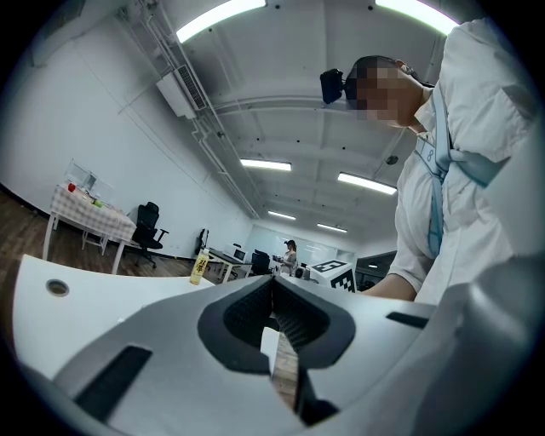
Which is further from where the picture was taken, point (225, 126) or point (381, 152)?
point (225, 126)

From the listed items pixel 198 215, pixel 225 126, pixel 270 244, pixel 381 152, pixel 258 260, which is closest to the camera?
pixel 381 152

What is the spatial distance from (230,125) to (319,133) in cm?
221.7

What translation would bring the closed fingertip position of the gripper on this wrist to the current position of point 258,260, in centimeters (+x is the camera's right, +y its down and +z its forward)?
(-58.2, 173.7, 493.4)

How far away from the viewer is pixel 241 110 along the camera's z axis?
2047 mm

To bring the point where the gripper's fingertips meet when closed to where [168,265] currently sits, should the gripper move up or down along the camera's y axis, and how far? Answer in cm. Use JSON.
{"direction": "down", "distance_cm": 108.4}

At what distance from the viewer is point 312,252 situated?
17.769 ft

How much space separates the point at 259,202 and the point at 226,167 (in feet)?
8.673

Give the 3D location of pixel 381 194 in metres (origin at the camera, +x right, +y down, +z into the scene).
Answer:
(3.225, -0.639, 3.099)

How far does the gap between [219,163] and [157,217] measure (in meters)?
1.937

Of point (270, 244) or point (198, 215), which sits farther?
point (270, 244)

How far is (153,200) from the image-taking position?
7.286 ft

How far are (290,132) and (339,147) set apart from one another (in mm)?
1139

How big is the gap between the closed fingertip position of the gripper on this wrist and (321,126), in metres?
2.875

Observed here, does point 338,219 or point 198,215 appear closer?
point 198,215

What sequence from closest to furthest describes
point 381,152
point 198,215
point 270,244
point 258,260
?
point 381,152 → point 198,215 → point 258,260 → point 270,244

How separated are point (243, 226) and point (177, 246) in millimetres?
3354

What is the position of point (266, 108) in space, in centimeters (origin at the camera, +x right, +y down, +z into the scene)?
(-12.4, -205.8, 203.1)

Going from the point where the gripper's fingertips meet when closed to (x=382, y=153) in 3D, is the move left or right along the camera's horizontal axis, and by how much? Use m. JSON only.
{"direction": "right", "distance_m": 2.341}

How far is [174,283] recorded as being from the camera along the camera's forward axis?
515 mm

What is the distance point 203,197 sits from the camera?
11.863 ft

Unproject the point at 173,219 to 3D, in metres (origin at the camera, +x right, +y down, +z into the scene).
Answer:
(-2.533, 0.080, 2.808)

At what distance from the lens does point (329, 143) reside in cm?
248.3

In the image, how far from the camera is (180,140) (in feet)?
7.923

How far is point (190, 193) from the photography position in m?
3.134

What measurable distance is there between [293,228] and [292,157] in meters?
3.404

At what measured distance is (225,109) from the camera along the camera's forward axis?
2.286 metres
